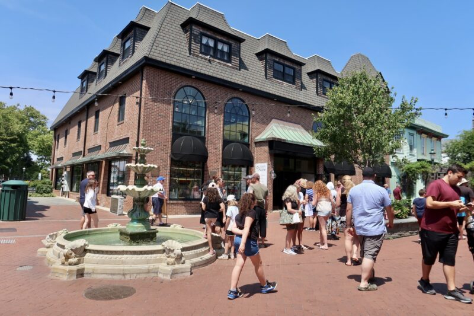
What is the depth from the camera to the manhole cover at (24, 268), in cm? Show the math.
Edge pixels: (16, 268), (32, 267)
Real size across the line of sight ≈ 29.4 cm
Apparent size = √((32 − 16)² + (268 − 267)²) = 16 px
Focal length ≈ 300 px
Depth = focal length × real size ÷ apparent size = 300 × 29.4 ÷ 16 = 551.2 cm
